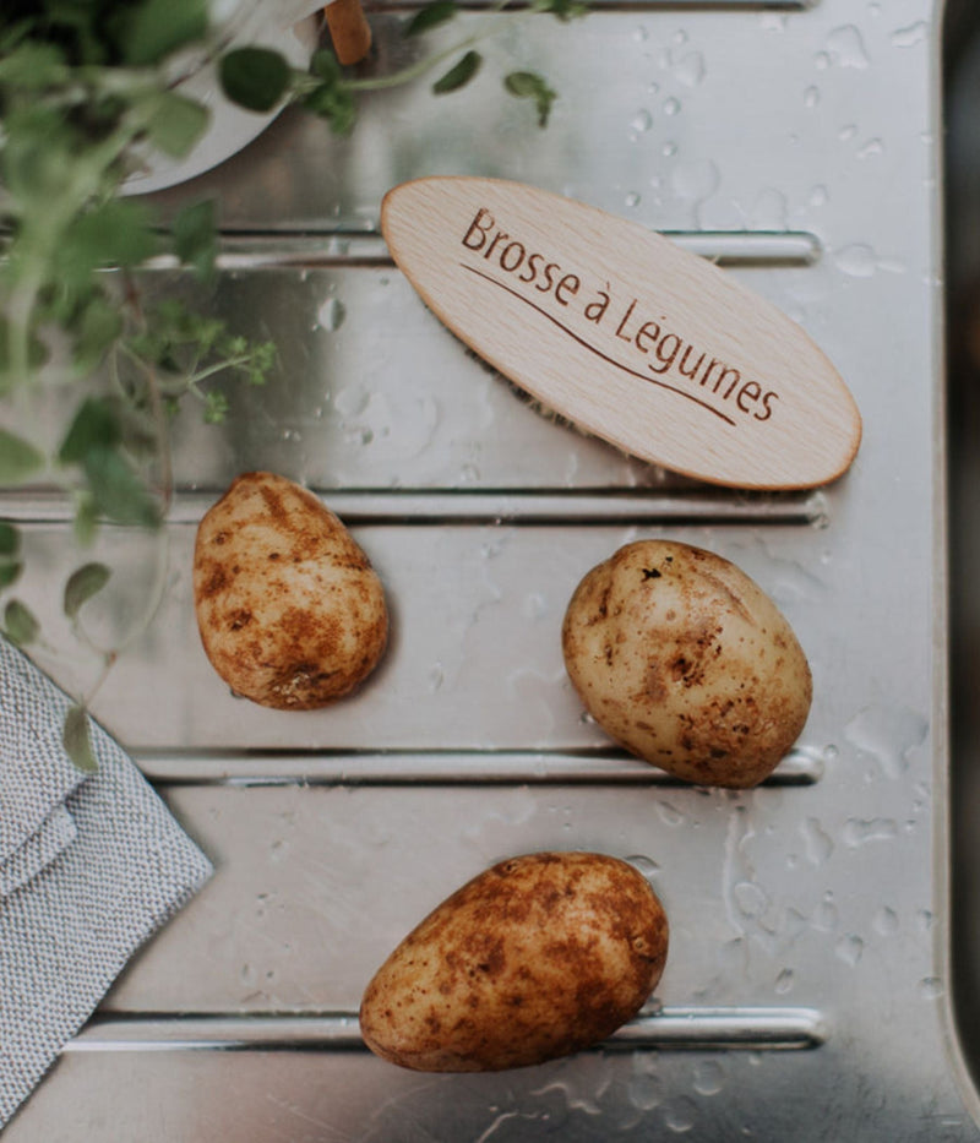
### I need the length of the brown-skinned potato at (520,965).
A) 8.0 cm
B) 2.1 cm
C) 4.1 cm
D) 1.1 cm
A

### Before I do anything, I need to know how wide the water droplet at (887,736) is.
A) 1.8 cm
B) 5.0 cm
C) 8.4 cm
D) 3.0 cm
A

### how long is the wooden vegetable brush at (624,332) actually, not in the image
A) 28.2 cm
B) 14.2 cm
B

